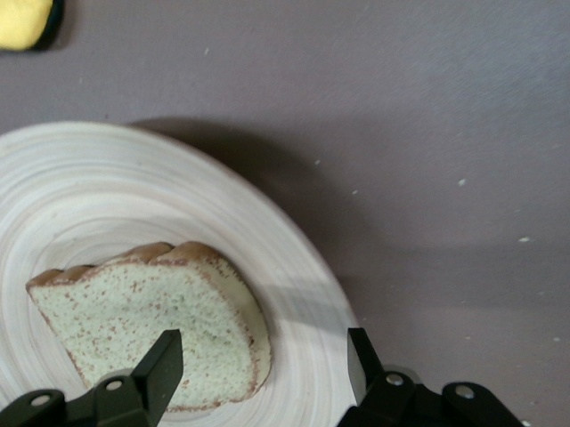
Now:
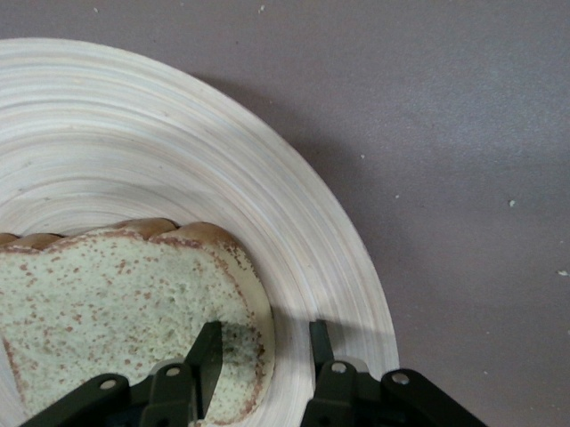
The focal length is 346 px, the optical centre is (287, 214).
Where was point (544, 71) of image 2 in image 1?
[467, 55]
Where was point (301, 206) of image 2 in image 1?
[256, 221]
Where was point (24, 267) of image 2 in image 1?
[67, 295]
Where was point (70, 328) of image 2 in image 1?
[110, 337]
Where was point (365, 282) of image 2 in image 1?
[319, 277]
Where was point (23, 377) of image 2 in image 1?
[86, 377]
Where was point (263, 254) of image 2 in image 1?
[240, 262]
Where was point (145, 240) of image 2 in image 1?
[146, 264]
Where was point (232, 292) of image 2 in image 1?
[217, 297]
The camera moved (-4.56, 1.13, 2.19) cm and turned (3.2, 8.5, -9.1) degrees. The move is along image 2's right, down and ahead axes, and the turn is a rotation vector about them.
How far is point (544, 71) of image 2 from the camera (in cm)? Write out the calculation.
Match in image 1: (467, 55)
Lens distortion: small
Corrected for the turn = (467, 55) rotated by (-3.2, -8.5, 9.1) degrees = (422, 111)
Disparity in x = 422 − 544 = -122 px
Pixels from centre = 422 − 287 = 135 px
Depth = (focal length × move right − pixels from centre × move ahead) / disparity = (346 × (-4.56) − 135 × 2.19) / (-122) = (-1577.76 − 295.65) / (-122) = -1873.41 / (-122) = 15.4 cm
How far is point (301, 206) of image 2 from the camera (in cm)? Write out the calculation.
Match in image 1: (256, 221)
Lens distortion: small
Corrected for the turn = (256, 221) rotated by (-3.2, -8.5, 9.1) degrees = (201, 231)
Disparity in x = 201 − 301 = -100 px
Pixels from centre = 201 − 287 = -86 px
Depth = (focal length × move right − pixels from centre × move ahead) / disparity = (346 × (-4.56) − (-86) × 2.19) / (-100) = (-1577.76 − (-188.34)) / (-100) = -1389.42 / (-100) = 13.9 cm
